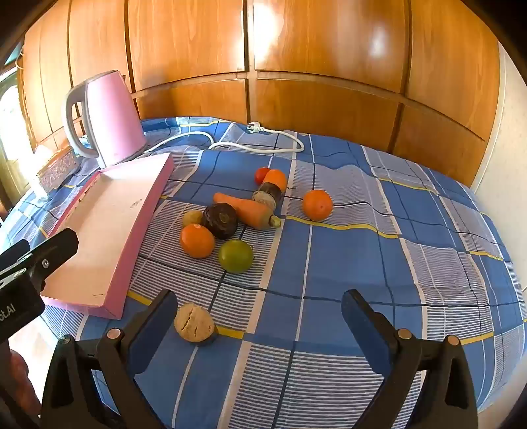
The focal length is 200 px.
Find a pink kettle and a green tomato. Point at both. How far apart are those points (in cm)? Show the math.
Pink kettle: pixel (110, 119), depth ≈ 30.3 cm
Green tomato: pixel (235, 255), depth ≈ 18.2 cm
Difference across the image ≈ 39.9 cm
Depth difference = 30.3 − 18.2 = 12.1 cm
Straight-line distance = √(difference across the image² + depth difference²) = √(39.9² + 12.1²) = 41.7 cm
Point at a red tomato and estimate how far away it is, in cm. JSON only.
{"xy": [260, 173], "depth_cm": 29.7}
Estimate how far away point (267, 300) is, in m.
0.17
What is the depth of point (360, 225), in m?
0.24
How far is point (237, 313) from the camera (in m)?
0.16
